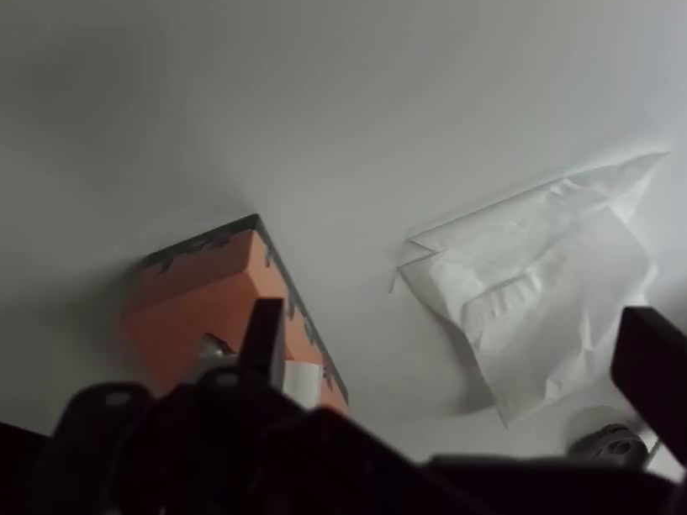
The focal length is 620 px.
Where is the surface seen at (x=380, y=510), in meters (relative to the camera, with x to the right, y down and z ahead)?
(0.005, 0.032, 0.077)

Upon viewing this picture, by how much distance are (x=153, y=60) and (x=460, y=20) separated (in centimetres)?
26.1

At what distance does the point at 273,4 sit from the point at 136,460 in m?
0.473

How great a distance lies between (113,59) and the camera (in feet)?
1.699

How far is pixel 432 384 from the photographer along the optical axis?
69.5 centimetres

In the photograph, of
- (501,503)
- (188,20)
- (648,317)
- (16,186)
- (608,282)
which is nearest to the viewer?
(501,503)

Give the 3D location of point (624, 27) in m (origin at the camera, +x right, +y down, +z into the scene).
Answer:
(0.240, -0.197, 0.529)

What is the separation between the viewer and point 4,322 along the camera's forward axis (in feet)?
2.055

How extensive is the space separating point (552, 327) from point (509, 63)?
26.4 centimetres

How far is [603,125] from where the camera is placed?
1.863 ft

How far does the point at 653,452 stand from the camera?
29.20 inches

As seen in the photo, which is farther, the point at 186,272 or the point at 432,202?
the point at 432,202

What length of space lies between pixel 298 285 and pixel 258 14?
0.260 metres

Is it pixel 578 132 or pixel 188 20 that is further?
pixel 578 132

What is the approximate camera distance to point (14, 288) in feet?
2.001

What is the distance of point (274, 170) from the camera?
1.872 feet

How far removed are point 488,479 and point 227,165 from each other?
0.504 meters

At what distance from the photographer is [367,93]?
1.782 ft

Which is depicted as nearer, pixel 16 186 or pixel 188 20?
pixel 188 20

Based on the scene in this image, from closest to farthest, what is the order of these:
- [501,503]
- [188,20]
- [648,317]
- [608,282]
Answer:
[501,503] < [648,317] < [188,20] < [608,282]

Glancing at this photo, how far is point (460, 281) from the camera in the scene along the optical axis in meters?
0.620

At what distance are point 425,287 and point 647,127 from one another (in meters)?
0.254

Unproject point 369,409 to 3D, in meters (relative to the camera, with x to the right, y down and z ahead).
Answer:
(0.030, 0.175, 0.709)
